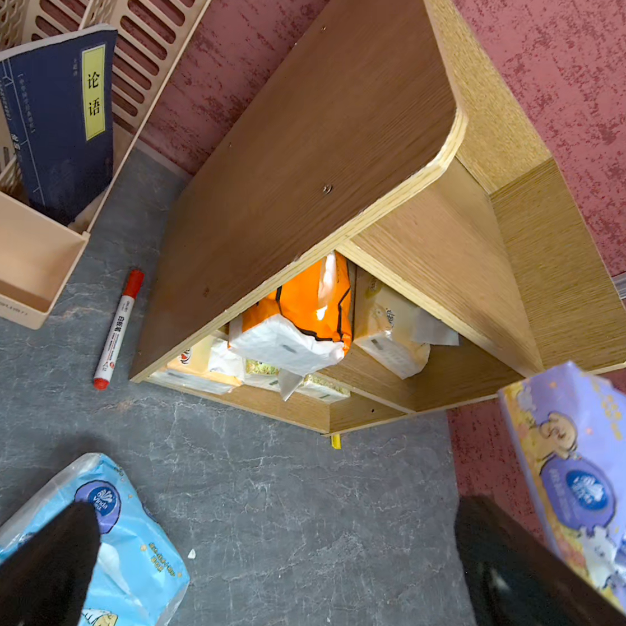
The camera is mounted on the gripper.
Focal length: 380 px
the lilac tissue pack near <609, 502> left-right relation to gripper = right
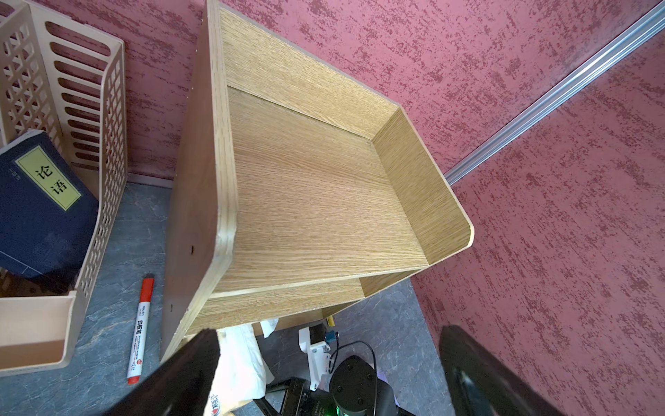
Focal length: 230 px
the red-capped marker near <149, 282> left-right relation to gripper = left
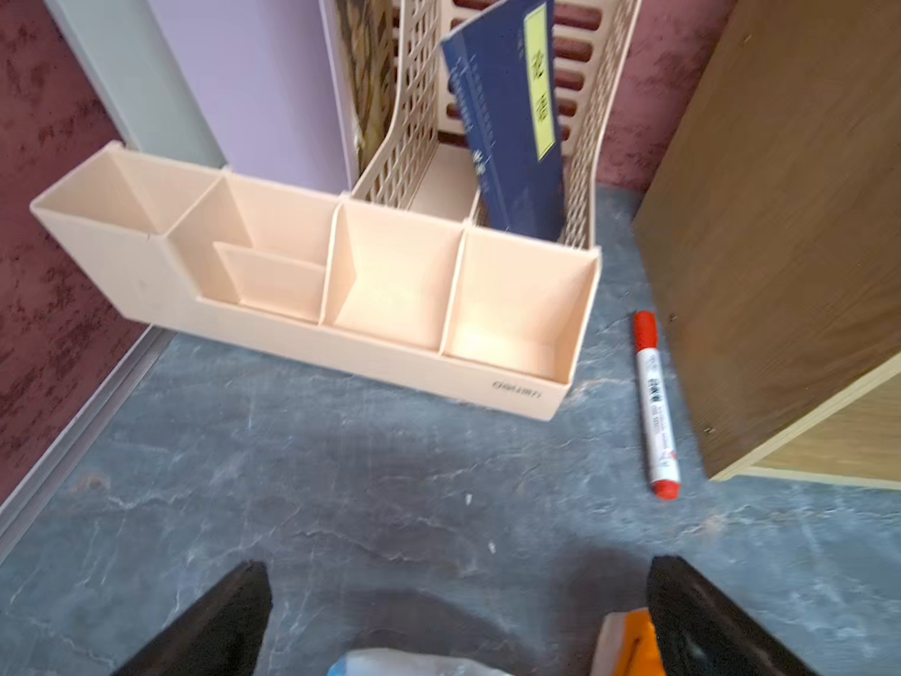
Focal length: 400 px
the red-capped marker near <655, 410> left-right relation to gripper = right
